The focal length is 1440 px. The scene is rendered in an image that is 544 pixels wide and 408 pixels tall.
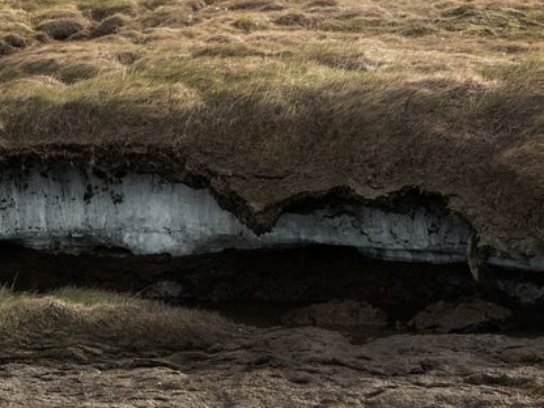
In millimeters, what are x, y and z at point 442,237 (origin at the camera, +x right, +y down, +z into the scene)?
(2808, 552, 23962)

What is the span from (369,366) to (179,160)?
20.4 feet

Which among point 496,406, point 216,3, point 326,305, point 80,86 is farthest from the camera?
point 216,3

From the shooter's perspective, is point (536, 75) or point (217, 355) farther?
point (536, 75)

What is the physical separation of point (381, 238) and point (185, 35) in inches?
427

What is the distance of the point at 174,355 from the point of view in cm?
2130

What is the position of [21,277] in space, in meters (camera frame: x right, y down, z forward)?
(-4.39, 1.30, 24.94)

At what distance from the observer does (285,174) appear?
24.5m

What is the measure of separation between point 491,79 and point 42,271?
29.0 ft

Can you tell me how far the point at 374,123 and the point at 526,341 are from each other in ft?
17.8

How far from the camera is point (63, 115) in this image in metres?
26.8

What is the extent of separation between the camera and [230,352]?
69.9 feet

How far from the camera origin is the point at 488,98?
25521mm

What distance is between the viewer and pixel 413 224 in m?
24.1

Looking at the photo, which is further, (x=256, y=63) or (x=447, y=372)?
(x=256, y=63)

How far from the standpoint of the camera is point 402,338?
21845 mm

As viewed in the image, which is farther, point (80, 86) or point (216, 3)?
point (216, 3)

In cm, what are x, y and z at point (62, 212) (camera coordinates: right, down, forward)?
(-377, 15, 2562)

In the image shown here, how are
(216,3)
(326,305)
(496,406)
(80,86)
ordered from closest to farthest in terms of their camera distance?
(496,406), (326,305), (80,86), (216,3)

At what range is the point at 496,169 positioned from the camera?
2369 centimetres

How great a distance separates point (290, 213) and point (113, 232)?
3303mm

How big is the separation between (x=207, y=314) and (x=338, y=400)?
3713 millimetres

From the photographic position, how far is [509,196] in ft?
76.1
